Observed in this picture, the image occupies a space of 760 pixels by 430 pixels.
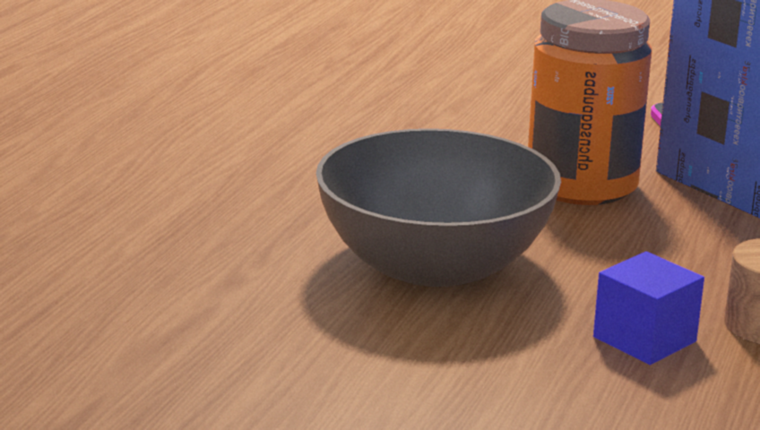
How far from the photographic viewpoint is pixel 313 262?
868 mm

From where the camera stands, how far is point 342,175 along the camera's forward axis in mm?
880

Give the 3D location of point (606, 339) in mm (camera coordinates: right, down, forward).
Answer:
(117, 64, 787)

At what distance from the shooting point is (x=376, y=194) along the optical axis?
35.33 inches

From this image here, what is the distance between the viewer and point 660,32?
1269 millimetres

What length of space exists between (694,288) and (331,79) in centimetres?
44.7

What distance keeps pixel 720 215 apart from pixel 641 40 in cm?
12.0

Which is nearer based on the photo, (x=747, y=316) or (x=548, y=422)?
(x=548, y=422)

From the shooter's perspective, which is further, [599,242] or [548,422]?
[599,242]

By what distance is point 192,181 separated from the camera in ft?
3.18

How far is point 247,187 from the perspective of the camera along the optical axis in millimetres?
962

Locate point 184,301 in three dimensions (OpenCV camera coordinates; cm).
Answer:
(-10.6, 4.7, 82.2)

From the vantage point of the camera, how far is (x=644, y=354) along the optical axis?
0.77 m

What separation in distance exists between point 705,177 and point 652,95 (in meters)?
0.18

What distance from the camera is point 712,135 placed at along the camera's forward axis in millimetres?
949

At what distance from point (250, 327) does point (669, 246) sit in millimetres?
261

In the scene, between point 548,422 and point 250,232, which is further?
point 250,232

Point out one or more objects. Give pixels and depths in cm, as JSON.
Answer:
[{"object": "bowl", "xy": [439, 193], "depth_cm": 90.8}, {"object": "cube", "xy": [648, 307], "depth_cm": 75.9}]
